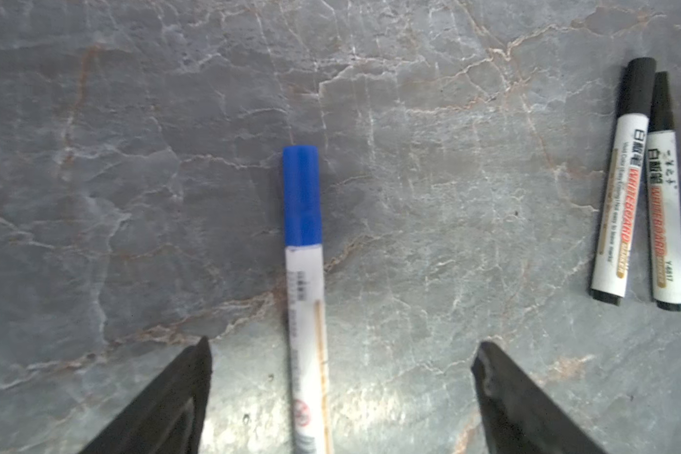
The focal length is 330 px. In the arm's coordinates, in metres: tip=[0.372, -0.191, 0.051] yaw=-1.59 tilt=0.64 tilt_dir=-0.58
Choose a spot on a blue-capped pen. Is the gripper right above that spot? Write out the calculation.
Blue-capped pen: at (302, 276)
Going straight down, the gripper lands at: (303, 334)
Gap right in the picture ≈ 0.000 m
Gap up in the picture ≈ 0.020 m
Picture right, in the arm's axes = (cos(yaw), sin(yaw)) = (cos(-1.59), sin(-1.59)) = (-0.019, -1.000)
Picture up, in the arm's axes = (-sin(yaw), cos(yaw)) = (1.000, -0.019)
Move = gap right * picture right + gap up * picture up = 0.000 * (-0.019, -1.000) + 0.020 * (1.000, -0.019) = (0.020, 0.000) m
New position = tip + move = (0.372, -0.191) + (0.020, 0.000) = (0.392, -0.191) m
Distance to move = sqrt(0.020^2 + 0.000^2) = 0.02000 m
Lined up (within 0.02 m)? 0.02000 >= 0.02, so no
